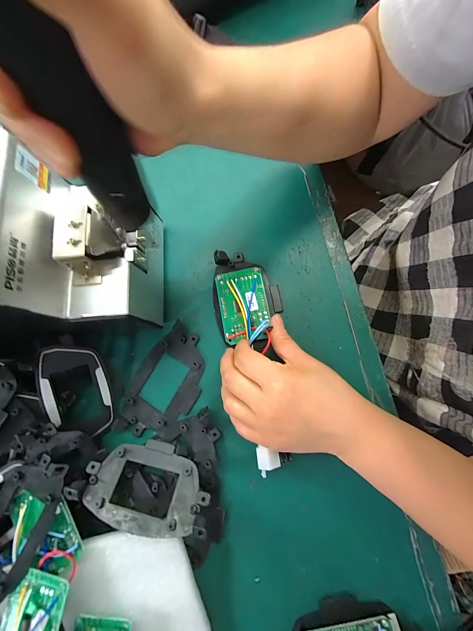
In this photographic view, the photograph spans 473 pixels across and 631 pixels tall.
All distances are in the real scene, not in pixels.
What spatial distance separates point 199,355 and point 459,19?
0.306 meters

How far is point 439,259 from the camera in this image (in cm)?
25.2

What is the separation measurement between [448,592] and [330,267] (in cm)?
30.0

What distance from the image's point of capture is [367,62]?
18.8 cm

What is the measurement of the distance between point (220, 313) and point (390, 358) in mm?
226

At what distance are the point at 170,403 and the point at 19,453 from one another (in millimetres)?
143

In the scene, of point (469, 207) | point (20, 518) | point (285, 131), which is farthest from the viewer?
point (20, 518)

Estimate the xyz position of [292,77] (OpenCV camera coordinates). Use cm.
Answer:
(3.4, -14.5, 16.0)

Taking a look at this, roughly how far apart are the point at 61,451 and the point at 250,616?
22.4 centimetres

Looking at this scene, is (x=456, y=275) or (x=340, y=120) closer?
(x=340, y=120)

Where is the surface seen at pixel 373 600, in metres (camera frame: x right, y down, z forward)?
(0.117, 0.243, 0.224)

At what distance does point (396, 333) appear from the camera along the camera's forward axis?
0.331m

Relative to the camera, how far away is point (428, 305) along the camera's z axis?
27.7 cm

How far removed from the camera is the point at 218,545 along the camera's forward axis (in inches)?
9.58

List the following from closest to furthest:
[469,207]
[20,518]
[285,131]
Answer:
[285,131] < [469,207] < [20,518]

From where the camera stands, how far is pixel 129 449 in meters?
0.256

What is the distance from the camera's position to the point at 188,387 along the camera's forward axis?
27.2 cm

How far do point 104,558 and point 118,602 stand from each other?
1.46 inches

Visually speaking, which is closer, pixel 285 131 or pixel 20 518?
pixel 285 131

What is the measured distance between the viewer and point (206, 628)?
0.228 meters

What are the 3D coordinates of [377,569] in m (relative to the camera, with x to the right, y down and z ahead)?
(0.122, 0.220, 0.227)

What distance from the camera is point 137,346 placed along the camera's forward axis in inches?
11.25
